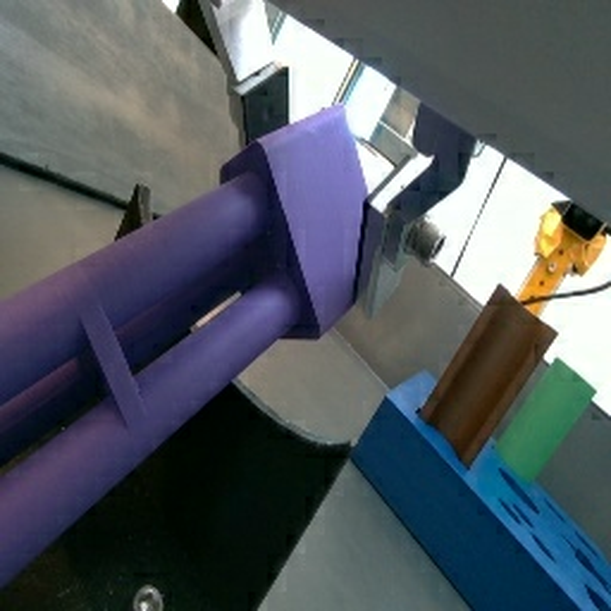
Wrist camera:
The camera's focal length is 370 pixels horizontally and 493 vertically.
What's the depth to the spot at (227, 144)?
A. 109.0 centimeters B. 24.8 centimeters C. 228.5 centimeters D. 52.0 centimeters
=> D. 52.0 centimeters
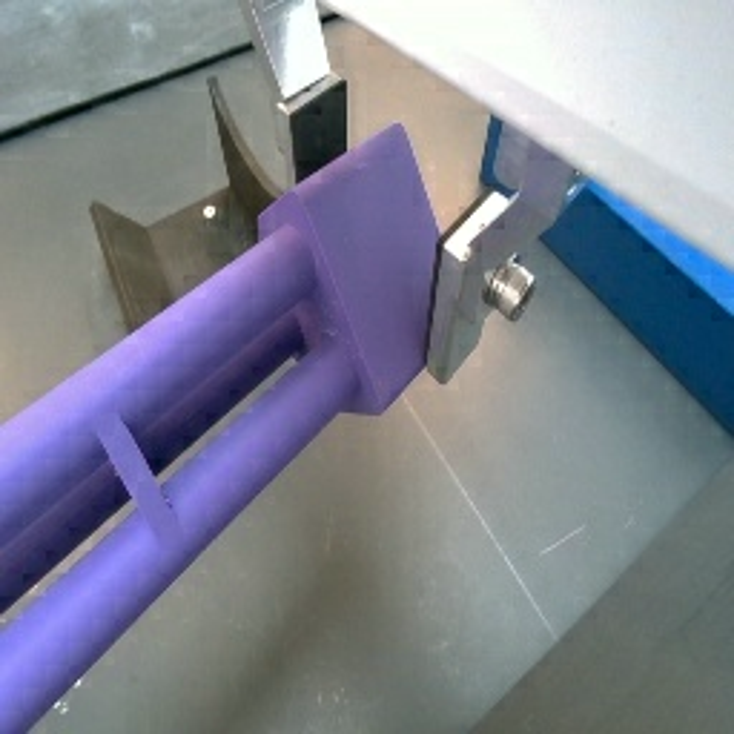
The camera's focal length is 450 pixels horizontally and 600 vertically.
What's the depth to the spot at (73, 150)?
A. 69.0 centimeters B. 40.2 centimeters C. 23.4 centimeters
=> B. 40.2 centimeters
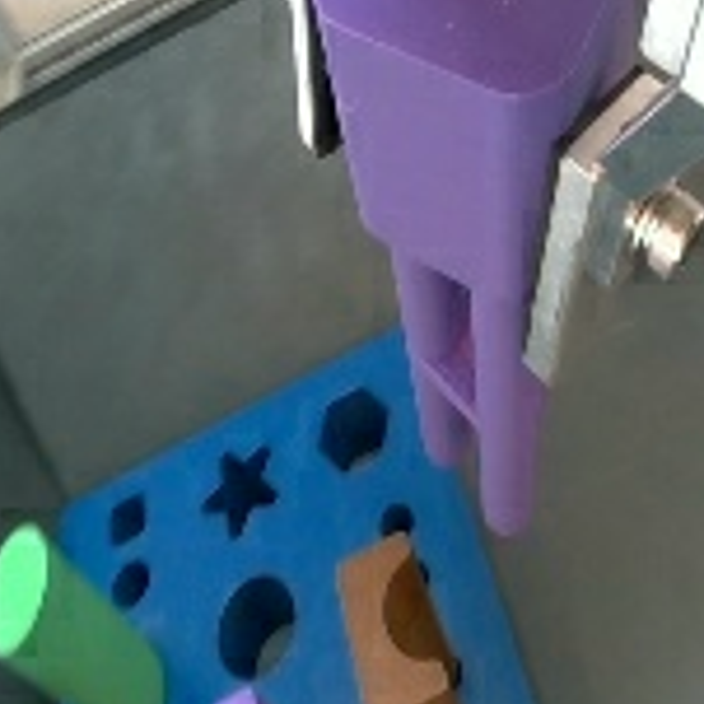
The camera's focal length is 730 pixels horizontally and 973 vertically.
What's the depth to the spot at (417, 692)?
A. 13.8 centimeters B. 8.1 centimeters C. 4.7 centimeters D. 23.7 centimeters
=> D. 23.7 centimeters
